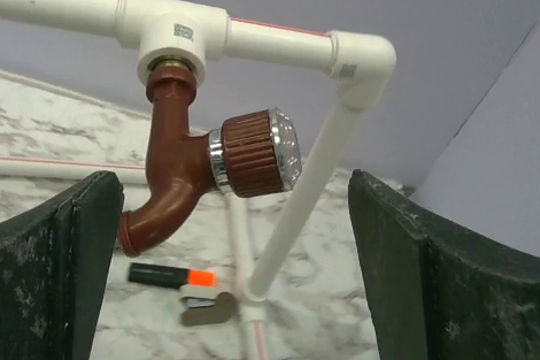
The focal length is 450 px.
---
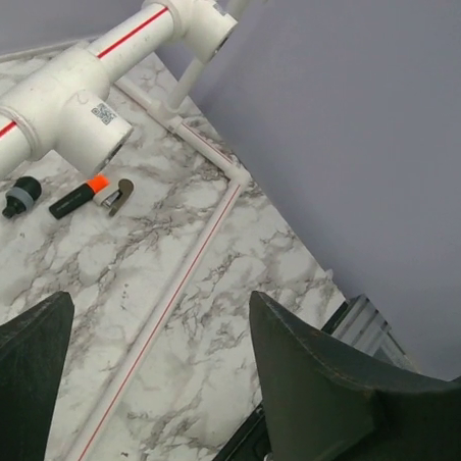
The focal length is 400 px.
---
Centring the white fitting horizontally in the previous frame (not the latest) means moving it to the left.
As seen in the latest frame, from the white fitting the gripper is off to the right.
